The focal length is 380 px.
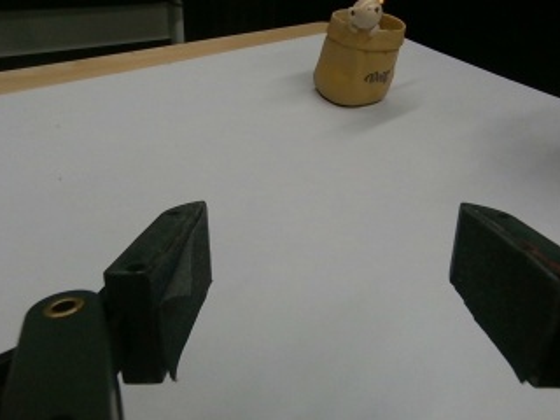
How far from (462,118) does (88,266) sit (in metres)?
0.392

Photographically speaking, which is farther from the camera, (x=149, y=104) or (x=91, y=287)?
(x=149, y=104)

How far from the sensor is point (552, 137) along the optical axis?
40.5 cm

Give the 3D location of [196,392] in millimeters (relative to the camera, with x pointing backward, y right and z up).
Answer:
(-169, -37, -81)

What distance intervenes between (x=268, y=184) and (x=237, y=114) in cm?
11.0

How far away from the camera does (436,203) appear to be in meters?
0.294

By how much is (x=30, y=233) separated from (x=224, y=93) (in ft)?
0.768

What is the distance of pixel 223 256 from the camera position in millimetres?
231

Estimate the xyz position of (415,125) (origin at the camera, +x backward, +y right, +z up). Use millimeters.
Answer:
(-390, 141, 88)

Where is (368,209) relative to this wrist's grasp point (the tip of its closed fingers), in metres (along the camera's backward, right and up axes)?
(-0.167, 0.052, 0.008)

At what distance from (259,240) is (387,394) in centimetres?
11.5

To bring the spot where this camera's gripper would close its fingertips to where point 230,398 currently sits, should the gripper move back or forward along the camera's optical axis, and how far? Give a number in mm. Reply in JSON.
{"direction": "forward", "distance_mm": 56}

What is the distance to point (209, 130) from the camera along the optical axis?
0.338 m

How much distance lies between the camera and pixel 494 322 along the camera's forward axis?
3.31 inches

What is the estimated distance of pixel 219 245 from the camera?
23.7 cm

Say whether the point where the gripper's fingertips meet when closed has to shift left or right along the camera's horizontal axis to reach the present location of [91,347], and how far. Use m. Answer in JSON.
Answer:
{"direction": "left", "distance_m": 0.041}

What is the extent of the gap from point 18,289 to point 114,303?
172 mm

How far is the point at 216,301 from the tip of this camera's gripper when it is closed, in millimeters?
113

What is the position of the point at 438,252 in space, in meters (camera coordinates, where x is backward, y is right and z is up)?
(-0.253, 0.107, -0.029)

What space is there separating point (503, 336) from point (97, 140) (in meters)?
0.309

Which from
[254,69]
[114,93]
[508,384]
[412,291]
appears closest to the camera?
[508,384]

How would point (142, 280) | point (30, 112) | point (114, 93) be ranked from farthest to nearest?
1. point (114, 93)
2. point (30, 112)
3. point (142, 280)

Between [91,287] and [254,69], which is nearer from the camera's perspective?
[91,287]

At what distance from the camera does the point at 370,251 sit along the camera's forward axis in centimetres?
24.7

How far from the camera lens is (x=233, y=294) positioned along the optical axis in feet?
0.691

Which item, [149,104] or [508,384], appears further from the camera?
[149,104]

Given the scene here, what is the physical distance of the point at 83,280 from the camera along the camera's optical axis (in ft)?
0.679
